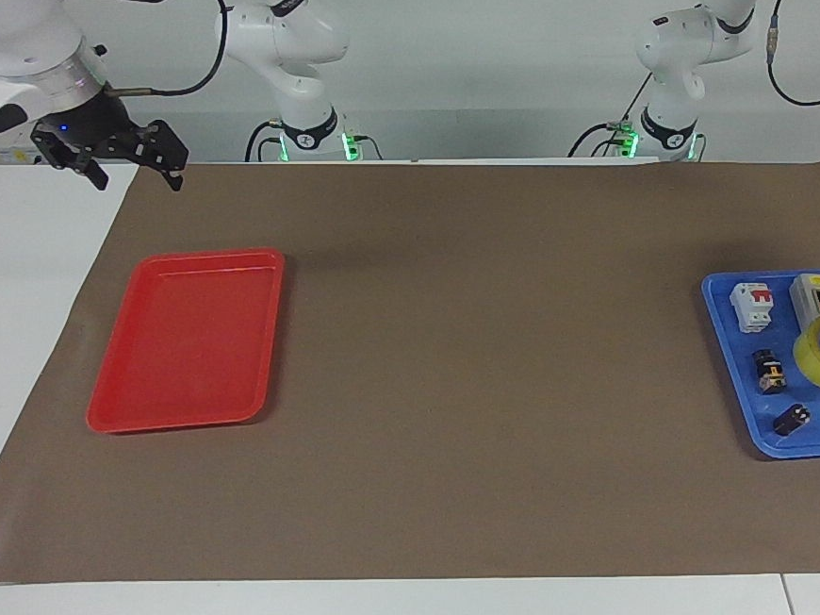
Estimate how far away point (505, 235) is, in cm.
113.7
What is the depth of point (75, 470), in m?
0.85
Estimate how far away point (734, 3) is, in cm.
98.9
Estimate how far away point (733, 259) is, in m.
1.10
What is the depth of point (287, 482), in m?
0.85
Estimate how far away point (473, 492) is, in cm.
84.5
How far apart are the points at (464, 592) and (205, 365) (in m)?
0.55
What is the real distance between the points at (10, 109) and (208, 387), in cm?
51.8
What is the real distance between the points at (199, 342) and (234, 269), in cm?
15.4
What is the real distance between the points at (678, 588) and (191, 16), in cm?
175.2
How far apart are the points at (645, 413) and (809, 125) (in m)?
1.57
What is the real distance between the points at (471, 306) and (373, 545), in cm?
41.7
